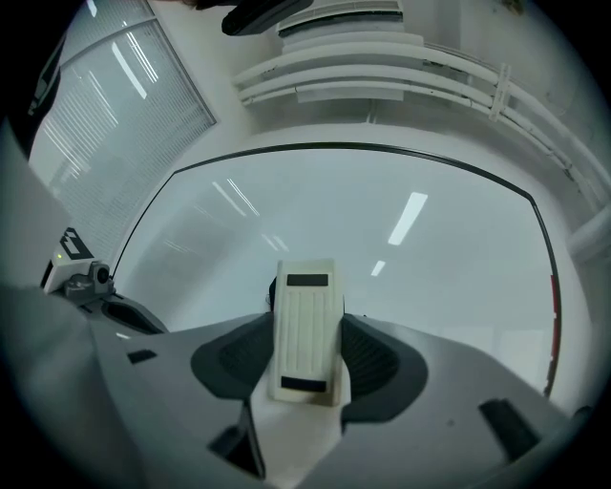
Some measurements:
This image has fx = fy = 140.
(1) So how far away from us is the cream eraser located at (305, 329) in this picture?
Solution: 3.5 inches
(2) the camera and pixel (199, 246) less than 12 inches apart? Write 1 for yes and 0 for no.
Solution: 1
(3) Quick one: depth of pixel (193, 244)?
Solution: 8.7 inches
